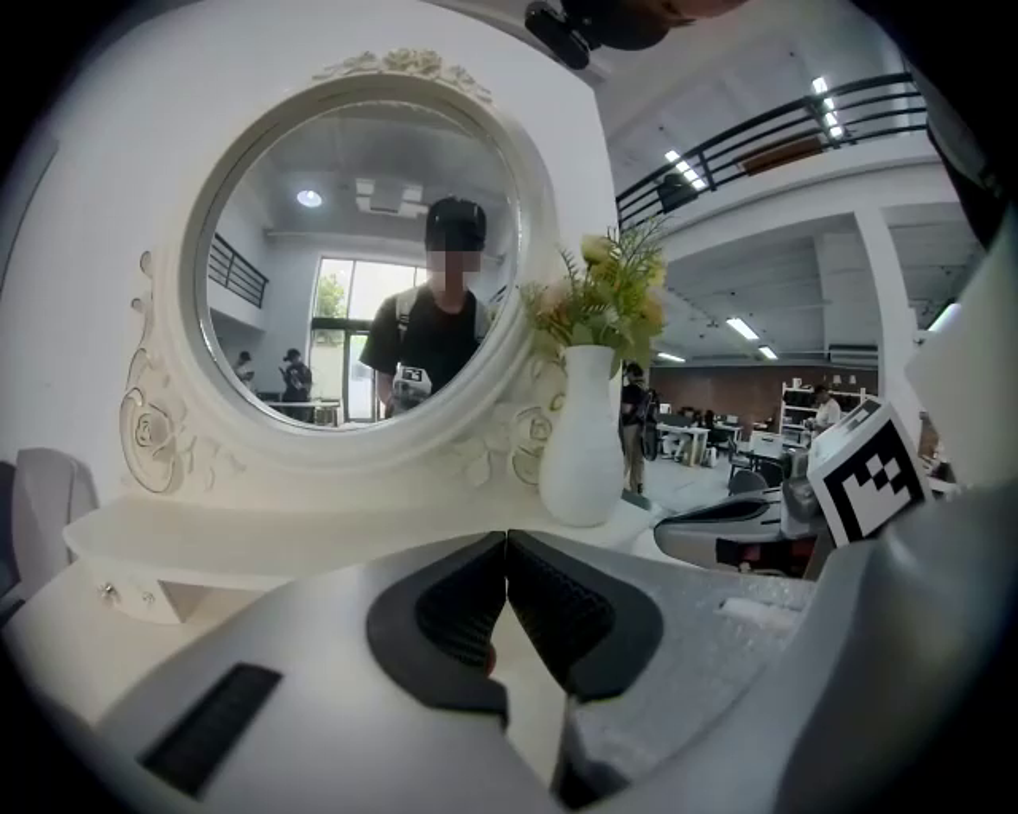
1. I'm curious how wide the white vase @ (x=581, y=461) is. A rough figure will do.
7 cm.
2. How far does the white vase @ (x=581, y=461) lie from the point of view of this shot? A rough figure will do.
24 cm.
